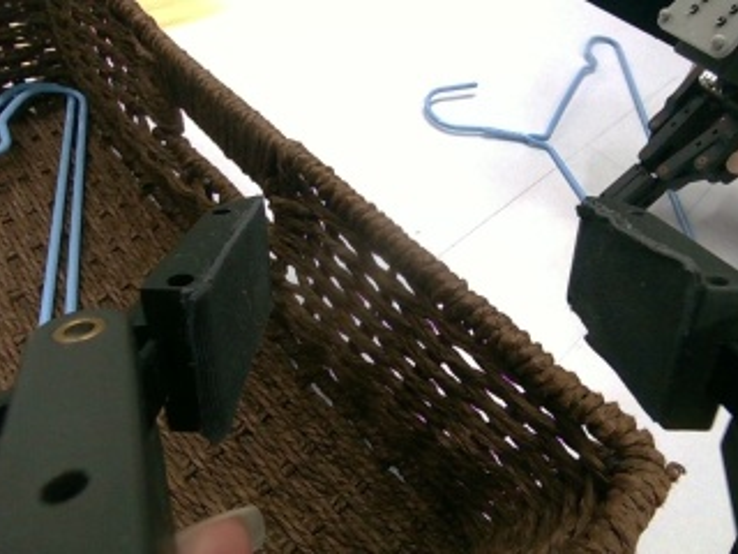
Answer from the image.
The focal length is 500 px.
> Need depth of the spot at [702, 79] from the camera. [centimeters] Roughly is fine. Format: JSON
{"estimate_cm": 30}
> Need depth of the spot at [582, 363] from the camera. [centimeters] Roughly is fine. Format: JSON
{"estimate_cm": 27}
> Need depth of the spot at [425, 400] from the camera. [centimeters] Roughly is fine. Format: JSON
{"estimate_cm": 17}
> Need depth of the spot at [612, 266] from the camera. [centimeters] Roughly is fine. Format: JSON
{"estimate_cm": 10}
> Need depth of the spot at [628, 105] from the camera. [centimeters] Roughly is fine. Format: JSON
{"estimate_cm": 44}
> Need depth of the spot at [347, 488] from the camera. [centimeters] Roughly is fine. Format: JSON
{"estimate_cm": 21}
